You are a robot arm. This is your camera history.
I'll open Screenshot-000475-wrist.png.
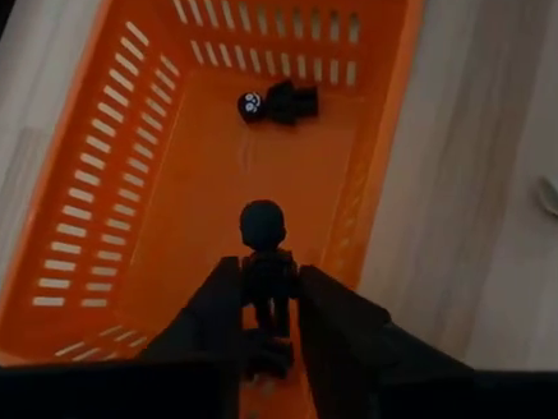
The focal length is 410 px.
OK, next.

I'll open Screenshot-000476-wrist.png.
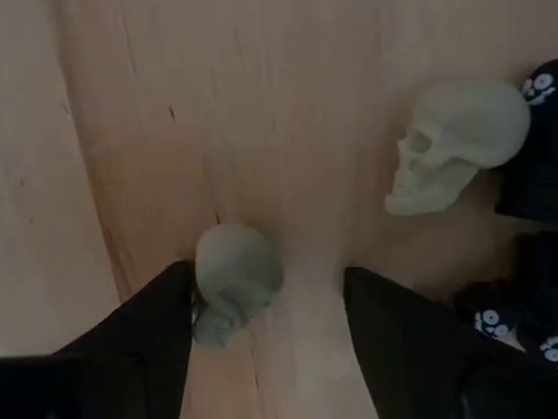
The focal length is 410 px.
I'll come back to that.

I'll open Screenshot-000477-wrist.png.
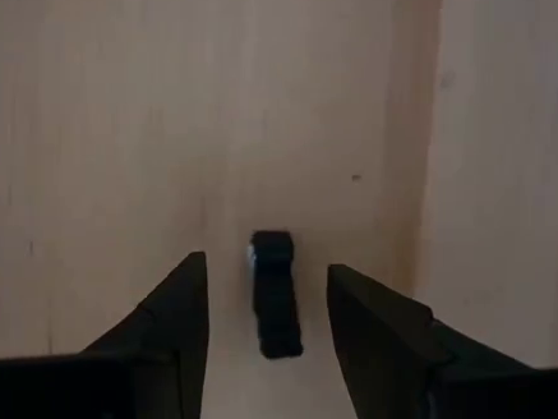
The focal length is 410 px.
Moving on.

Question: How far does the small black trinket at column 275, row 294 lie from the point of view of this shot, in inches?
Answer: 4.5 inches

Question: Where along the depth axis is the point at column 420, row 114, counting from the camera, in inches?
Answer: 5.1 inches

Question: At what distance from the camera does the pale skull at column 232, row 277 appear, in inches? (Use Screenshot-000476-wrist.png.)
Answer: 3.7 inches

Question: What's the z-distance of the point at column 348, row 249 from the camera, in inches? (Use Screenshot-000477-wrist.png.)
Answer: 5.0 inches

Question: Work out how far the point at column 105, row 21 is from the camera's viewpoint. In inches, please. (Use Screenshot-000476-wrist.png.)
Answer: 3.5 inches

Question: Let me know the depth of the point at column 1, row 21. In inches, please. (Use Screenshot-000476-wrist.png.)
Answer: 3.5 inches

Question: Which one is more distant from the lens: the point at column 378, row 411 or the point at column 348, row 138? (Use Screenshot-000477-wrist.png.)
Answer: the point at column 348, row 138

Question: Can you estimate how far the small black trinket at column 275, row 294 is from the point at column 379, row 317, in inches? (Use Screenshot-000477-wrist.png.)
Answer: 1.7 inches

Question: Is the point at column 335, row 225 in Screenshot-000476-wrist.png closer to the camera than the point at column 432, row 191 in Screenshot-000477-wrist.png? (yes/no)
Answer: yes

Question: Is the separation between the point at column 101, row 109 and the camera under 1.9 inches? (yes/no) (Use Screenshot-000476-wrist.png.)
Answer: no

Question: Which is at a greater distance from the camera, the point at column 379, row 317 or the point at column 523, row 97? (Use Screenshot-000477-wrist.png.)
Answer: the point at column 523, row 97

